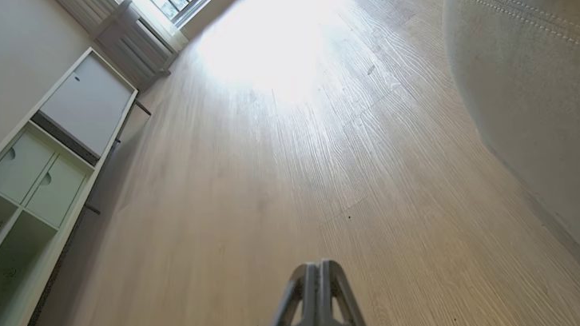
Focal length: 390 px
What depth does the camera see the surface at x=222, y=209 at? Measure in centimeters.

approx. 120.1 cm

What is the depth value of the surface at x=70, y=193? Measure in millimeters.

approx. 1708 mm

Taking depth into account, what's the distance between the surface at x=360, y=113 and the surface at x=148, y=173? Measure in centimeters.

approx. 124.4 cm

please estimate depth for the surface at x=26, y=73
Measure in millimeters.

approx. 2512 mm

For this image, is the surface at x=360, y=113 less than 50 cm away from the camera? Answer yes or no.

no

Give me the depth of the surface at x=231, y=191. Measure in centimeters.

approx. 123.8 cm

